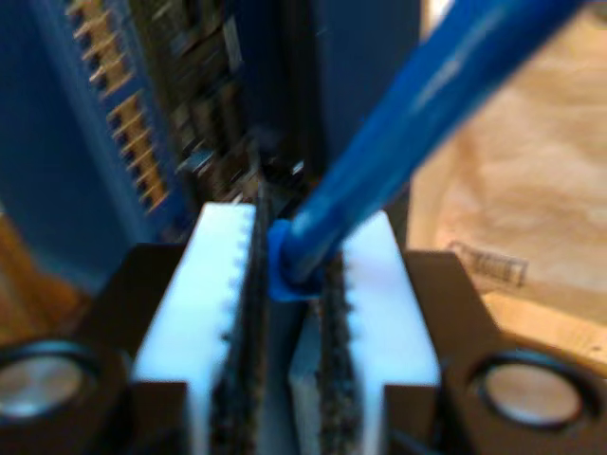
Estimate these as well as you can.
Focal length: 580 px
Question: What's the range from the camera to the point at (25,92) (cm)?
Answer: around 41.5 cm

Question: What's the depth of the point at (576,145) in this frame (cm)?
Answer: around 47.5 cm

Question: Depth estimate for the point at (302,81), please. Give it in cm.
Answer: around 59.7 cm

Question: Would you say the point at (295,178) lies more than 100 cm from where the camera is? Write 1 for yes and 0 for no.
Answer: 0

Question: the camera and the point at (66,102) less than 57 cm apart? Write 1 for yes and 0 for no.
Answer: 1

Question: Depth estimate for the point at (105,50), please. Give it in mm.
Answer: around 379 mm

